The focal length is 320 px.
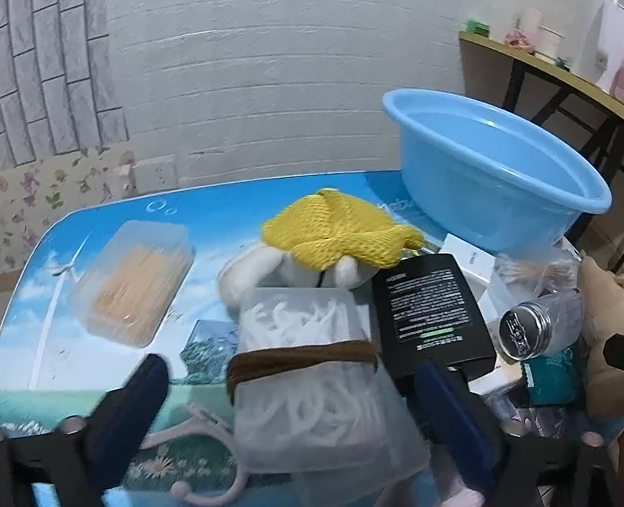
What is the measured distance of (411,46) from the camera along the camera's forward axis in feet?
2.28

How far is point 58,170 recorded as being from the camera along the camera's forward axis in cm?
64.9

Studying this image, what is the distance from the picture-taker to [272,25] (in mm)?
592

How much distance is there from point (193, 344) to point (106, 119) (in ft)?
2.36

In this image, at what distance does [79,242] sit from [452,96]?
45.9cm

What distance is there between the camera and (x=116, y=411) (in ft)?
0.20

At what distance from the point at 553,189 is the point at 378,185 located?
0.632 feet

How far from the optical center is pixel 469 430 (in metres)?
0.07

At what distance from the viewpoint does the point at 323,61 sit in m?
0.68

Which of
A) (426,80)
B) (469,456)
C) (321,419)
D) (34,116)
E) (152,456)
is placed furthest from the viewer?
(426,80)

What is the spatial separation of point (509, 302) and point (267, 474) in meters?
0.21

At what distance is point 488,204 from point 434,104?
7.74 inches

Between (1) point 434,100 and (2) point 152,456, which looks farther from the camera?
(1) point 434,100

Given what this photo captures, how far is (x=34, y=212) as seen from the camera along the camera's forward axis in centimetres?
69.2

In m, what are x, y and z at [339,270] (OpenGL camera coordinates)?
(0.014, -0.008, -0.157)

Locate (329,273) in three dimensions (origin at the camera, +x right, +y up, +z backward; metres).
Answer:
(0.009, -0.011, -0.174)

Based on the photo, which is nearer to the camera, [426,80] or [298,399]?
[298,399]

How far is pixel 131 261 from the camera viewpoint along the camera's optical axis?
20.1 cm

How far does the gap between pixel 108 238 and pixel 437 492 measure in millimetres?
316

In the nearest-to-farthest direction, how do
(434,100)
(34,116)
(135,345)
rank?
1. (135,345)
2. (434,100)
3. (34,116)

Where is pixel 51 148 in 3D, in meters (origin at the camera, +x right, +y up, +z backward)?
(-0.670, 0.285, -0.602)

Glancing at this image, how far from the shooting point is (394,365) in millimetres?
153

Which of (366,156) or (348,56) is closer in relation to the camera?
(348,56)
